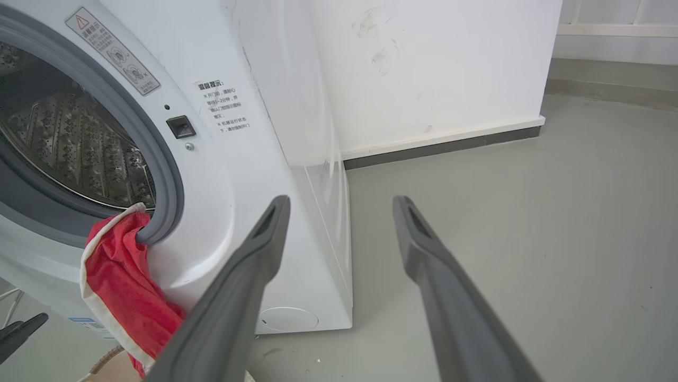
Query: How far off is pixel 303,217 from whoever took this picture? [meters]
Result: 0.329
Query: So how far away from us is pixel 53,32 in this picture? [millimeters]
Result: 221
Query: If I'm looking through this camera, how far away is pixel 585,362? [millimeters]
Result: 414
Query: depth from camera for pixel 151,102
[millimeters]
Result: 262
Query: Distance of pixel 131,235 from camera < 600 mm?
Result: Yes.
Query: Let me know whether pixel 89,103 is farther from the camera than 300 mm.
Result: Yes.
